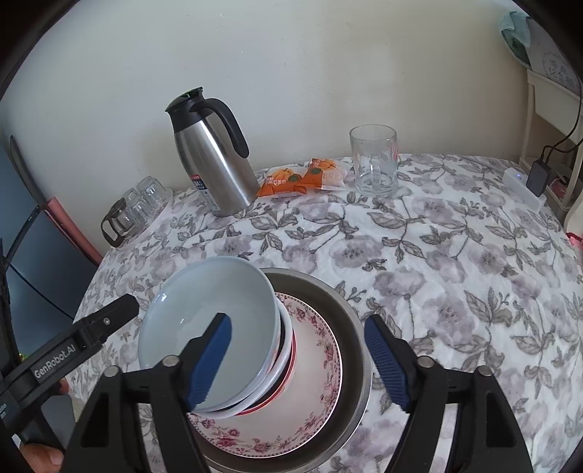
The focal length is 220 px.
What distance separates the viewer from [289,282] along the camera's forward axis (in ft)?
0.814

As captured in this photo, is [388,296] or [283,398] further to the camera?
[388,296]

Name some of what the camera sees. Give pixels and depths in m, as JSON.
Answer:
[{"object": "floral plate", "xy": [321, 368], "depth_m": 0.198}, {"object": "steel pan", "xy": [349, 312], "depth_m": 0.205}]

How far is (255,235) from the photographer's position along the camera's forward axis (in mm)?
384

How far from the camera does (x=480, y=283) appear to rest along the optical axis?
22.2 centimetres

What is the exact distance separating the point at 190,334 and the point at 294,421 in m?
0.126

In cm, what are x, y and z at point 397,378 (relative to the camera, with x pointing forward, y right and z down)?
(7.0, 3.9, 4.7)

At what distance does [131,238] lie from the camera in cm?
53.4

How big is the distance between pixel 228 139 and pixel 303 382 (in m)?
0.411

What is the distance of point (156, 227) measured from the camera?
1.804ft

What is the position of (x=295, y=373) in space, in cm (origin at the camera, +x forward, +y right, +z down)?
(20.4, -0.1, 11.8)

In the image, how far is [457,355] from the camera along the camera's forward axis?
0.610ft

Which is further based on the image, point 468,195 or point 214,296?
point 468,195

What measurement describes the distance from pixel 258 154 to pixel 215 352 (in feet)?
1.843

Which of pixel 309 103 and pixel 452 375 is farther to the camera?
pixel 309 103

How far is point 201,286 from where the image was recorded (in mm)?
169

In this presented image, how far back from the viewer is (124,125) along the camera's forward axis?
0.469 m

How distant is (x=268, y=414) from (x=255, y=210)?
0.371m
